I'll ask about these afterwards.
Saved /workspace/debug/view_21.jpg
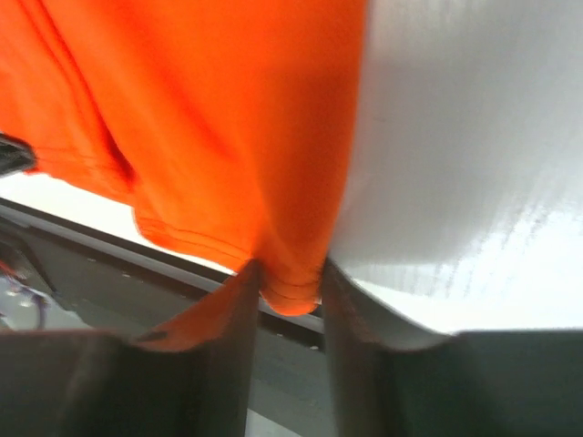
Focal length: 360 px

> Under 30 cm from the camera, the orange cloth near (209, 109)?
Yes.
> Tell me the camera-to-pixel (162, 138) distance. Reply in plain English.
Estimated at 14.2 cm.
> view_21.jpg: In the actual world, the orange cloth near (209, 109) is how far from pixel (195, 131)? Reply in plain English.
Best guess: 1.2 cm.
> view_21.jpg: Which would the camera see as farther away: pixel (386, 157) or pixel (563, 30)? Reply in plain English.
Pixel (386, 157), it's more distant.
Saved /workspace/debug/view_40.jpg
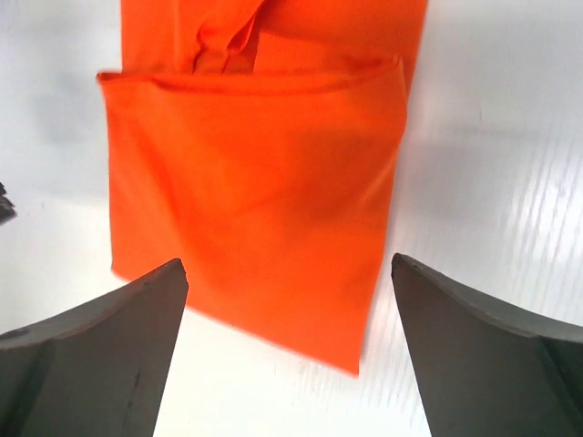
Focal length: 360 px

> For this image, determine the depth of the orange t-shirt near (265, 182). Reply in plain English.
23.6 cm, roughly.
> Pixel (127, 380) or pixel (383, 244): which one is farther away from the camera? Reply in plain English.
That's pixel (383, 244).
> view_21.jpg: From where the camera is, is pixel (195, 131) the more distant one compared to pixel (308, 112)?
Yes.
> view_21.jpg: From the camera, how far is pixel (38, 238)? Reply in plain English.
That's 30.0 cm.
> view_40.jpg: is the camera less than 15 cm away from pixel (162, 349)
Yes.
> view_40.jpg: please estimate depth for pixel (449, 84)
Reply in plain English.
About 19.3 cm.
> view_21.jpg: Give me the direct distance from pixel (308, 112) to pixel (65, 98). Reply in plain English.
11.4 cm
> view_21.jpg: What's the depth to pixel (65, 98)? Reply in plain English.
Roughly 15.4 cm.
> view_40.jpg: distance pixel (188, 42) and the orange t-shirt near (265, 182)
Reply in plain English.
About 11.3 cm.
